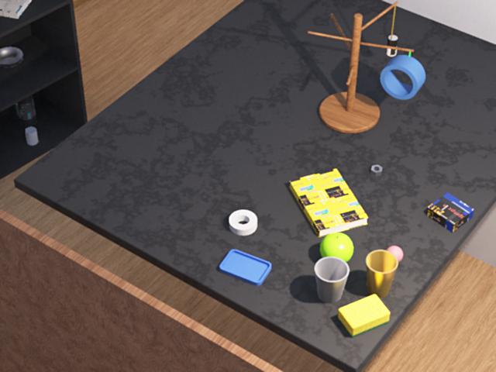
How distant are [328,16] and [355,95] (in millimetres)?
391

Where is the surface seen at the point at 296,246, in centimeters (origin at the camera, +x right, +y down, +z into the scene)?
(11.3, 14.0, 255.6)

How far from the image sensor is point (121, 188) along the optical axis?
2692mm

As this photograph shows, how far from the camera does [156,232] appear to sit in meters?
2.583

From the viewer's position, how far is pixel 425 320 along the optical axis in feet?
11.449

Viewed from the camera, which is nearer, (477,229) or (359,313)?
(359,313)

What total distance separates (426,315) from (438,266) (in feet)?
3.365

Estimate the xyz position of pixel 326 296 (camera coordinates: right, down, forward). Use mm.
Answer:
(173, 242, 2411)

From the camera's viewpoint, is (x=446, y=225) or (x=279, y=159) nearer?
(x=446, y=225)

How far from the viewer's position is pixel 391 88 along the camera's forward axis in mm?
2721

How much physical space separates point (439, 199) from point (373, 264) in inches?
11.75

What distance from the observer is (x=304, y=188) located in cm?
266.5

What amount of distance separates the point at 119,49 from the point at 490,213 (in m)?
1.768

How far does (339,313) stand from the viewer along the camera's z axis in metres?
2.377

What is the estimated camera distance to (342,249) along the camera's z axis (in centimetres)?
246.8

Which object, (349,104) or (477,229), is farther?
(477,229)

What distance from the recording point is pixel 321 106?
2906 millimetres
